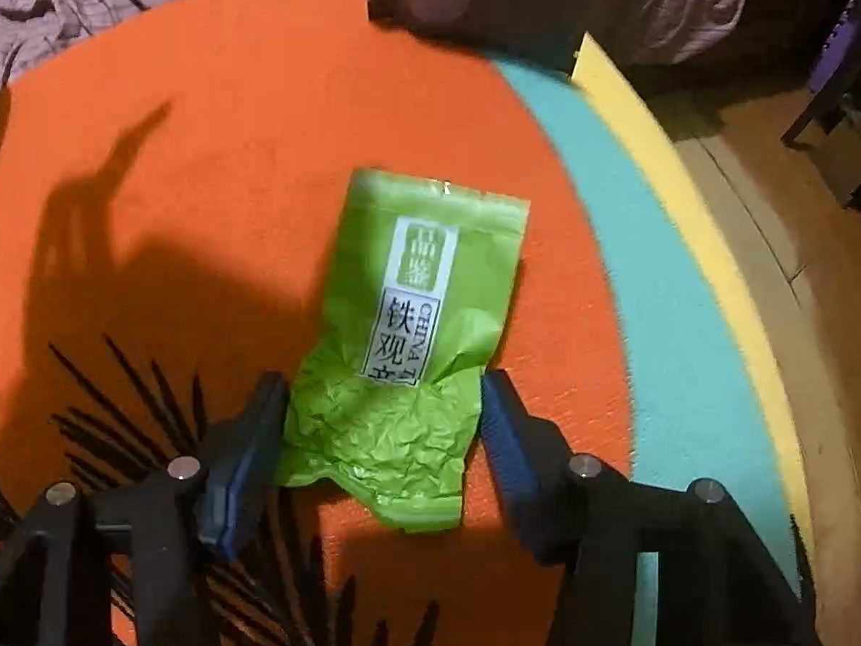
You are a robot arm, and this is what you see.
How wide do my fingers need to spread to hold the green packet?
0.047 metres

